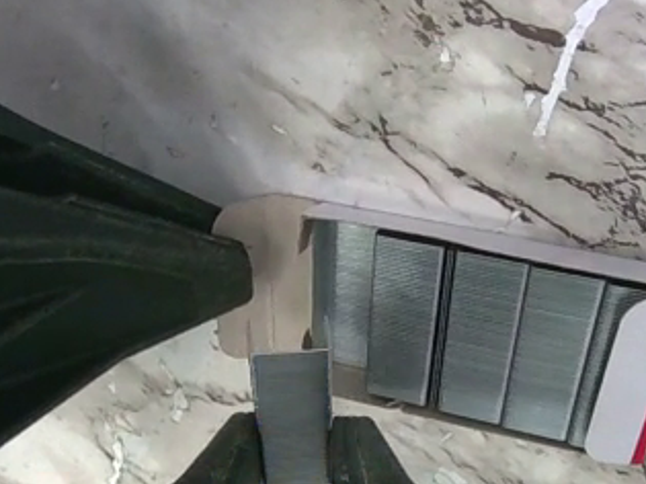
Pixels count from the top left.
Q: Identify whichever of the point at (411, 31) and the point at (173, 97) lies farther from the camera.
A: point at (173, 97)
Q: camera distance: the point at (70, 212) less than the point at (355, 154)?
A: Yep
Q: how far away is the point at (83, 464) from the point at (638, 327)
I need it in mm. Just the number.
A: 154
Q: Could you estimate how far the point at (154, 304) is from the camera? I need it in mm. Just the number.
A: 143
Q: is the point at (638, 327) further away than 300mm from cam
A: Nope
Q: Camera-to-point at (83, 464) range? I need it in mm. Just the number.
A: 220
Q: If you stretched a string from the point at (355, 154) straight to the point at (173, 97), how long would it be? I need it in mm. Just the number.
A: 36
